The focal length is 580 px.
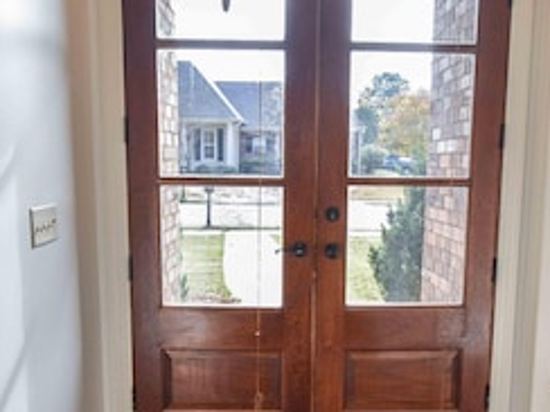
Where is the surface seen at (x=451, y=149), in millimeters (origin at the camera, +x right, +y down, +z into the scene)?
(712, -224, 2311)

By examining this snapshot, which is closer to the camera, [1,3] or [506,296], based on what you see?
[1,3]

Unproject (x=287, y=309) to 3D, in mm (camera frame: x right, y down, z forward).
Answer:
(54, 430, 2378)

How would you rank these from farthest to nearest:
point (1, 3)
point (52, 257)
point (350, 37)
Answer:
point (350, 37)
point (52, 257)
point (1, 3)

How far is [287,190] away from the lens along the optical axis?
91.7 inches

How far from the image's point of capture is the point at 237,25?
227 centimetres

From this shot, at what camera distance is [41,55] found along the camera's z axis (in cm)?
183

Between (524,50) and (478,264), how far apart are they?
33.8 inches

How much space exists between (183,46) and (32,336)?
1.20 m

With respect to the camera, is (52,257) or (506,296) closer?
(52,257)

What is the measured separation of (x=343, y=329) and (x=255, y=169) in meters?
0.75

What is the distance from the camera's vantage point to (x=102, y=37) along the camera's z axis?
225cm

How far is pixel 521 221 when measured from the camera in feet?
7.55

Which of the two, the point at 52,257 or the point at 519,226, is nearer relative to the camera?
the point at 52,257

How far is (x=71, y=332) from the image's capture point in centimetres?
208

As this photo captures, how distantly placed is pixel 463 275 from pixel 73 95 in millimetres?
1656

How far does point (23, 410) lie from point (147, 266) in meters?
0.79

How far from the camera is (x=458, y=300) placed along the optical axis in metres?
2.37

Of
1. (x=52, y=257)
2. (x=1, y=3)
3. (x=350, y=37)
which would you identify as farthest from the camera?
(x=350, y=37)

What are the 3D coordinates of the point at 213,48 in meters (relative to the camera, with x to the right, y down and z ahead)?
(-0.24, -0.61, 2.27)

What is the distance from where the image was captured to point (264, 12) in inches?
89.3

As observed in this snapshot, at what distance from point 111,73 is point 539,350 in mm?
1975

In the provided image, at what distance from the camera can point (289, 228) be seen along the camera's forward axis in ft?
7.70
